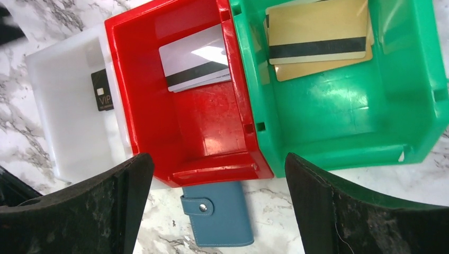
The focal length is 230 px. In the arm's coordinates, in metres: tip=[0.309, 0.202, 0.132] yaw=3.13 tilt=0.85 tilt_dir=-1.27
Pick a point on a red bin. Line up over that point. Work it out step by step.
Red bin: pixel (206, 127)
Spot straight below the gripper: (255, 137)
Error right in the image ≈ -0.058 m
Error up in the image ≈ 0.011 m
Image right, in the arm's axes = (cos(yaw), sin(yaw)) = (cos(3.13), sin(3.13)) = (-1.000, 0.012)
Image up, in the arm's axes = (-sin(yaw), cos(yaw)) = (-0.012, -1.000)
Move = error right × image right + error up × image up = -0.058 × (-1.000, 0.012) + 0.011 × (-0.012, -1.000) = (0.058, -0.012) m
Goal = tip + move = (0.309, 0.202) + (0.058, -0.012) = (0.367, 0.190) m
Distance to move = √(0.058² + (-0.012)²) = 0.059 m
Lined up to begin with (within 0.02 m)? 0.059 ≥ 0.02, so no
